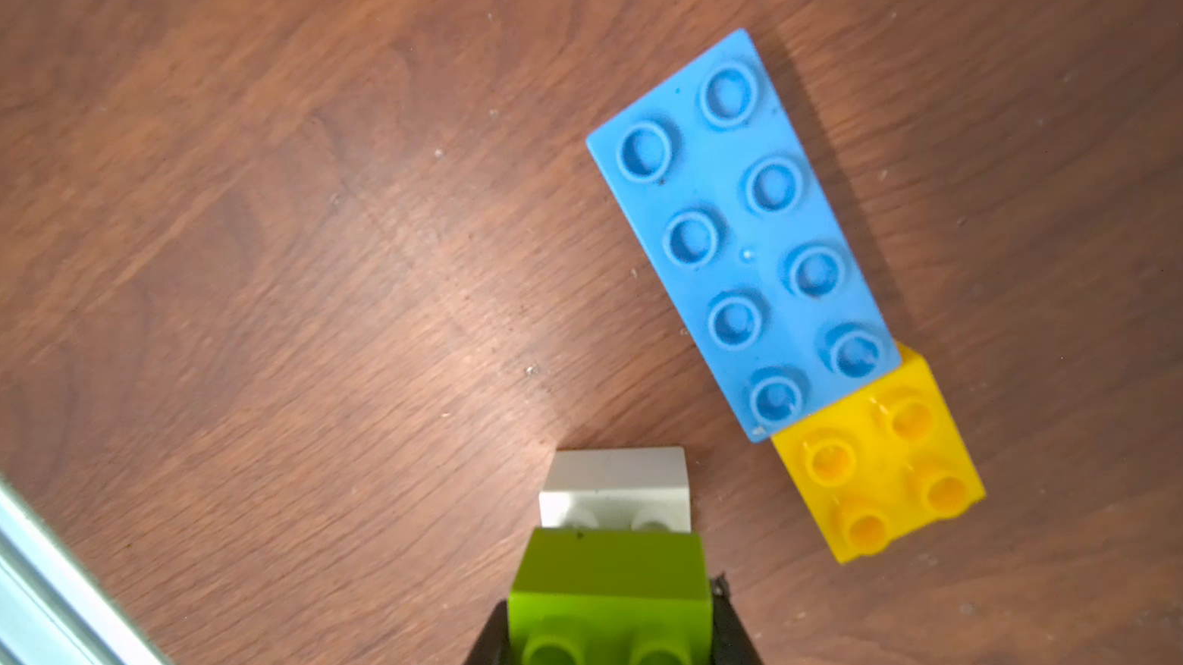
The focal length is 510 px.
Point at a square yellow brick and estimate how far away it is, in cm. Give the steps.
Position in the image: (880, 474)
Endpoints: (801, 494), (951, 417)
Apparent size = √((951 − 801)² + (494 − 417)²) = 169 px
Real size ≈ 3.1 cm
Depth = focal length × real size ÷ apparent size = 510 × 3.1 ÷ 169 = 9.4 cm
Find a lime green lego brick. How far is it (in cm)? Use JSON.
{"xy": [611, 659], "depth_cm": 8.0}
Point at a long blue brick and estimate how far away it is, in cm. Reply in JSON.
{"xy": [742, 233], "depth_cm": 9.0}
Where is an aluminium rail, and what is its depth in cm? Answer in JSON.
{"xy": [32, 643], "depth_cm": 14.9}
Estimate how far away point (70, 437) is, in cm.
13.2
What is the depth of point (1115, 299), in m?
0.107
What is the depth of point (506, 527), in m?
0.130
